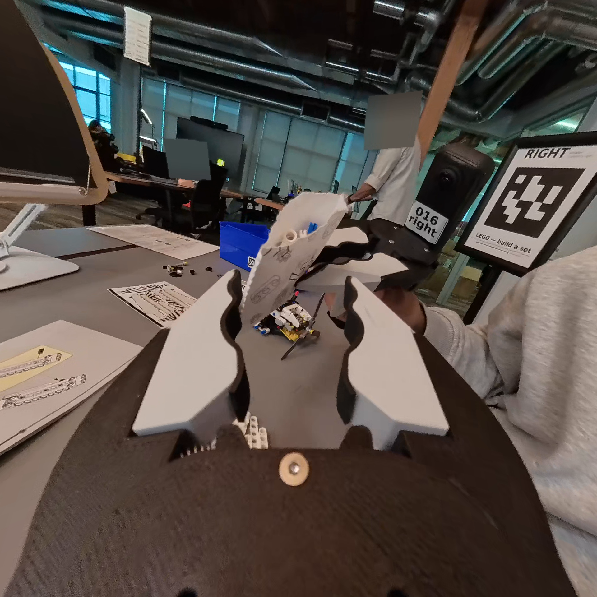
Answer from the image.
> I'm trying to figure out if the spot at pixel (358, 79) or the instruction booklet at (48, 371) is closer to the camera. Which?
The instruction booklet at (48, 371).
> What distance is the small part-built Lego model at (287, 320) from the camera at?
0.397 meters.
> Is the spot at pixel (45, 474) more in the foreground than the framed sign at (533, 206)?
Yes.
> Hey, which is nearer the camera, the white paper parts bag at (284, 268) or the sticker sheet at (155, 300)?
The white paper parts bag.
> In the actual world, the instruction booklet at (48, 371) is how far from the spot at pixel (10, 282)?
0.219 meters.
